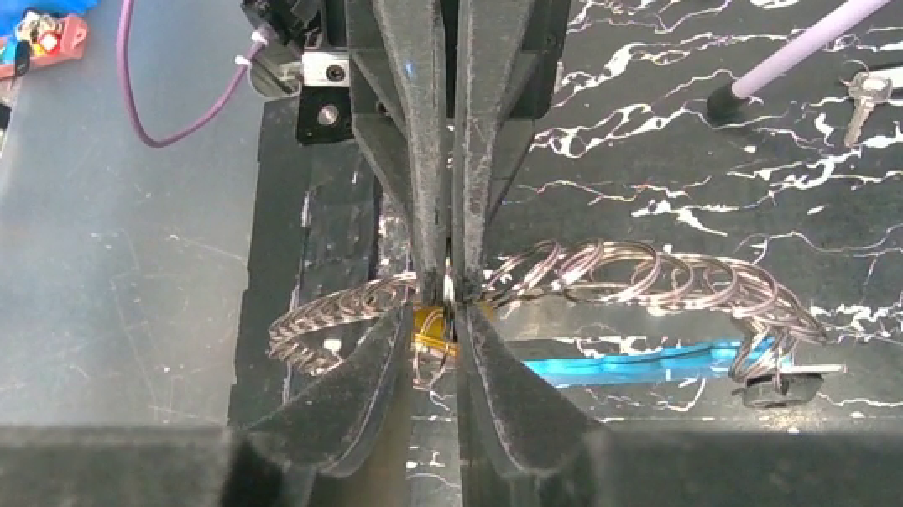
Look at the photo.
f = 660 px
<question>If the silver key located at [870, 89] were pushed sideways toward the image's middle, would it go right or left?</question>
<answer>left</answer>
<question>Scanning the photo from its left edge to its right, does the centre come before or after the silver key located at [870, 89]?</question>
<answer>before</answer>
